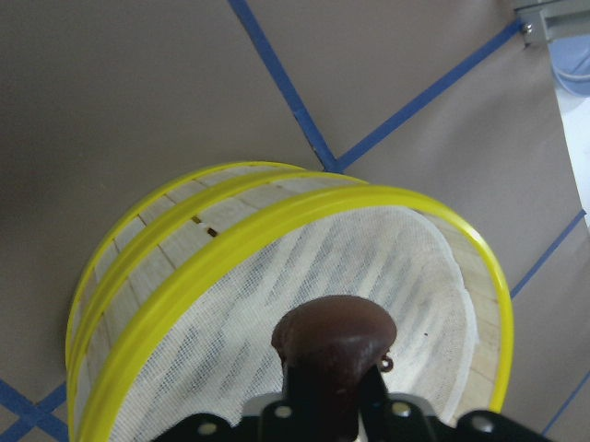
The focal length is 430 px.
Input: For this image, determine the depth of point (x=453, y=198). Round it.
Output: 36 centimetres
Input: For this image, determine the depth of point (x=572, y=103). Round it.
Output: 54 centimetres
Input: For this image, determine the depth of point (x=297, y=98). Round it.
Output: 28 centimetres
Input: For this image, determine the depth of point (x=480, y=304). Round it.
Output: 24 centimetres
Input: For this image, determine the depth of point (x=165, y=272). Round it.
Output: 16 centimetres
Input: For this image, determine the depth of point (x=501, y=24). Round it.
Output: 35 centimetres
